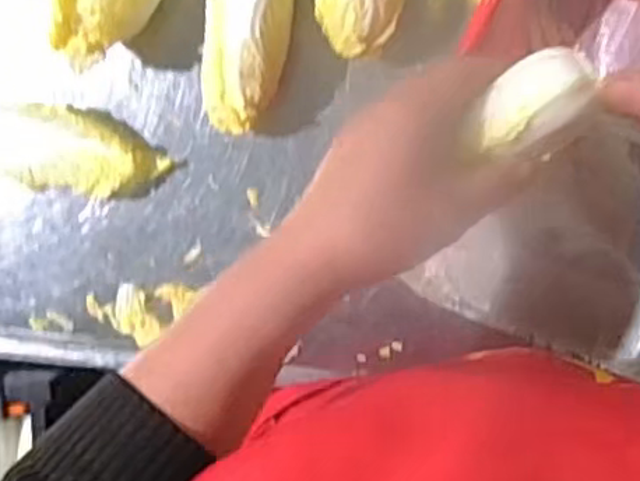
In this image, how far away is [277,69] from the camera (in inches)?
19.28

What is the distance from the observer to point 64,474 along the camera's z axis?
1.106ft

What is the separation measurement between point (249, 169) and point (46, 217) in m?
0.137

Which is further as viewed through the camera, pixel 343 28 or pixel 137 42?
pixel 137 42

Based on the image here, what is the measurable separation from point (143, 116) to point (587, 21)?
273mm

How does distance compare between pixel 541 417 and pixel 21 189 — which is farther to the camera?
pixel 21 189

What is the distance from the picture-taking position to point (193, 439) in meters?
0.344

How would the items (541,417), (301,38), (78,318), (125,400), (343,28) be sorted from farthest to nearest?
1. (78,318)
2. (301,38)
3. (343,28)
4. (125,400)
5. (541,417)

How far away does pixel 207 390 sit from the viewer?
1.141ft

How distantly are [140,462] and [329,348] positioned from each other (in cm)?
20.7

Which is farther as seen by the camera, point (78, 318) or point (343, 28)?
point (78, 318)

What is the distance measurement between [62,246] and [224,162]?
121 millimetres

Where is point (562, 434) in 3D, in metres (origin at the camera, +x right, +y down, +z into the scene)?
(0.071, 0.056, 0.240)

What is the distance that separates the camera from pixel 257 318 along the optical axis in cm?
35.1

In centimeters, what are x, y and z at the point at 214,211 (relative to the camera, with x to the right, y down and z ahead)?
(-6.5, -1.8, 53.1)

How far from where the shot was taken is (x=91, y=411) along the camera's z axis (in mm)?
350

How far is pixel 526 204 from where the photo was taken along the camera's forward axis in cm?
49.9

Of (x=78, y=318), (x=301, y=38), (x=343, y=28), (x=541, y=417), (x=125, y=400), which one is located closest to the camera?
(x=541, y=417)

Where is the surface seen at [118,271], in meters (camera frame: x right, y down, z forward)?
(-0.129, 0.020, 0.552)

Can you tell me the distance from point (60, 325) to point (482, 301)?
0.275m

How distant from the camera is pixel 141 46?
20.67 inches

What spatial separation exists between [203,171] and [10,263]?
0.474ft

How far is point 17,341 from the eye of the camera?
0.571m
